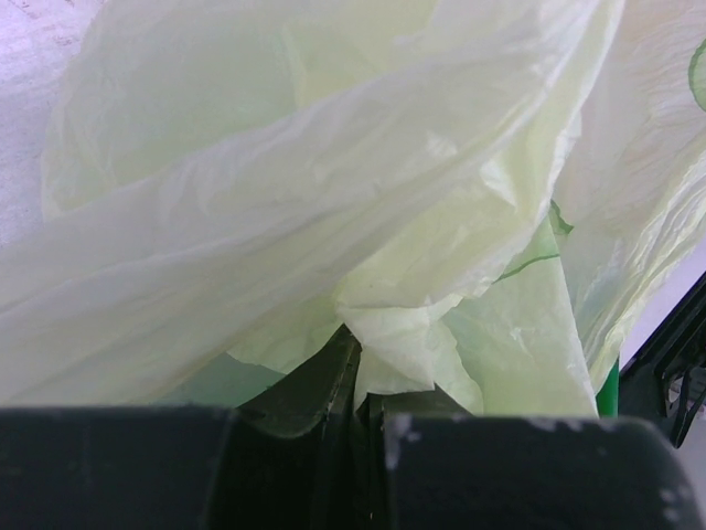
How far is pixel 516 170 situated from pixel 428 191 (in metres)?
0.026

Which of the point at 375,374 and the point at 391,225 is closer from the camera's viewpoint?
the point at 375,374

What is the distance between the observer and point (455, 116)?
13.3cm

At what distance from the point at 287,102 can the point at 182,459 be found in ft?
0.540

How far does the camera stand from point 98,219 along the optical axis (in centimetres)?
16.5

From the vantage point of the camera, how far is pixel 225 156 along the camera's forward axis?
0.160m

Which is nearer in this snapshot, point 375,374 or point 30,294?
point 375,374

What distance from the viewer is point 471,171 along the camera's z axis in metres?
0.131

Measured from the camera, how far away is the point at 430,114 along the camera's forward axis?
135 mm

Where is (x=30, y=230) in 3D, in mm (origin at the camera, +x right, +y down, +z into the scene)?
(-104, -11, 161)

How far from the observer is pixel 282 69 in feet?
0.580

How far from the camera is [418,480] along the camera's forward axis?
0.030 meters

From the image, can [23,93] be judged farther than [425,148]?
Yes

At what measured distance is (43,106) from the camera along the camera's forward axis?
15.7 centimetres

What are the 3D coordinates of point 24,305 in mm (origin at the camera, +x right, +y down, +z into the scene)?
(-107, 13, 162)

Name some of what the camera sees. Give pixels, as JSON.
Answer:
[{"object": "bag", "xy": [308, 199]}]

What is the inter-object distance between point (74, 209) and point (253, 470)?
0.150 metres

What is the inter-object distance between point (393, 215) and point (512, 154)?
0.038 metres
